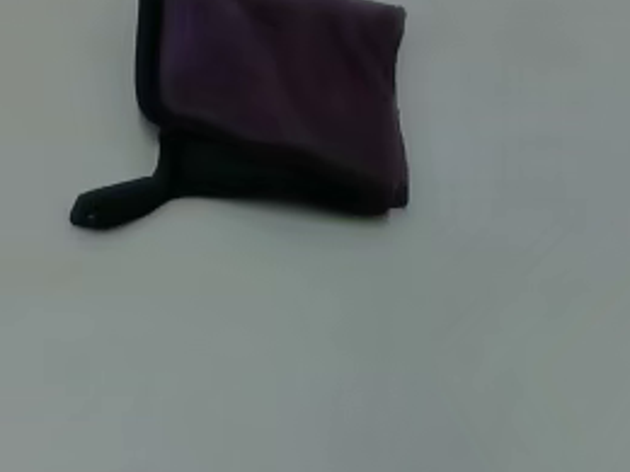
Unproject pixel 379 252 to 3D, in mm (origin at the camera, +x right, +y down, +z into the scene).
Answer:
(25, 7, 577)

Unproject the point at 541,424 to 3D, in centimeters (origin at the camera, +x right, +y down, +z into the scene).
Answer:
(8.3, 6.9, 53.7)

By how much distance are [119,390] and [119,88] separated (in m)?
0.145

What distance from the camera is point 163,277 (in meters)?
0.563

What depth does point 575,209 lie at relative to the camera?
1.962 ft

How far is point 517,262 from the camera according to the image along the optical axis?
1.904 feet

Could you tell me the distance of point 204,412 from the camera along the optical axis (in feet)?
1.737

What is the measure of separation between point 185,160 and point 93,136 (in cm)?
4.3

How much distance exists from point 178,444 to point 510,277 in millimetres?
148

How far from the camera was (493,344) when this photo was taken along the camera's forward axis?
1.826 ft

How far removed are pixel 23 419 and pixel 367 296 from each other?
0.139 meters

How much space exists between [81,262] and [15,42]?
11.7cm

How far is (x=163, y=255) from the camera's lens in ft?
1.865

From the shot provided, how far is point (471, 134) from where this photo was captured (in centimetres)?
61.7

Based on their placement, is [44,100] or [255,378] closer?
[255,378]

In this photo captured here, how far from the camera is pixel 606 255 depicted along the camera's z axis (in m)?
0.585

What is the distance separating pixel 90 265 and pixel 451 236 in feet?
0.466

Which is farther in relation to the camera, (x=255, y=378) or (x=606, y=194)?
(x=606, y=194)

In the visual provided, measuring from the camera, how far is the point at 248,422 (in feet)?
1.733

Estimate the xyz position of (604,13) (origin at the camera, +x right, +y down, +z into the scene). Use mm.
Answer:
(127, -97, 663)
